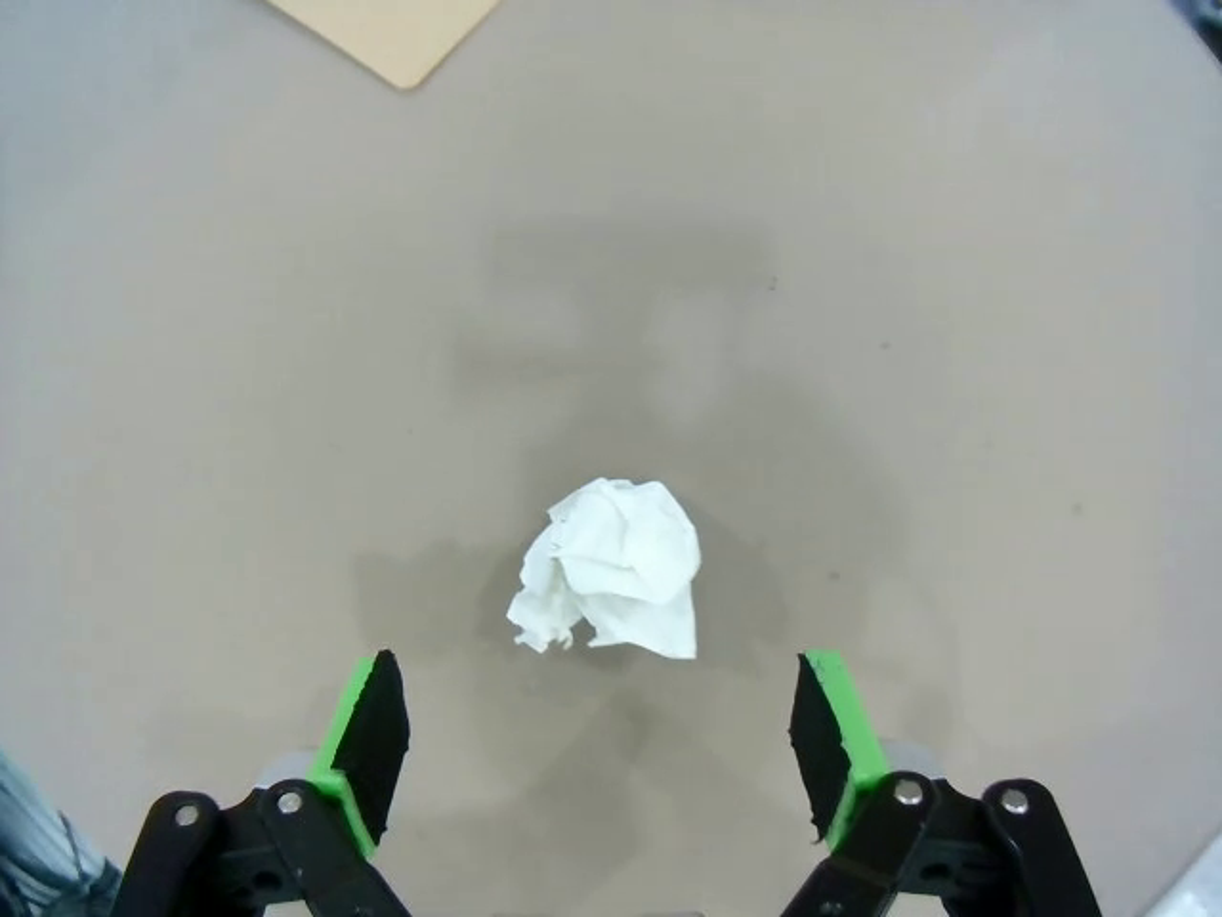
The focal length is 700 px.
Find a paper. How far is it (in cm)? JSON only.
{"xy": [613, 562], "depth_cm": 16.6}
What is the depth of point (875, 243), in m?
0.185
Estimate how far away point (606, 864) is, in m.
0.216
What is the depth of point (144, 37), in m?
0.180
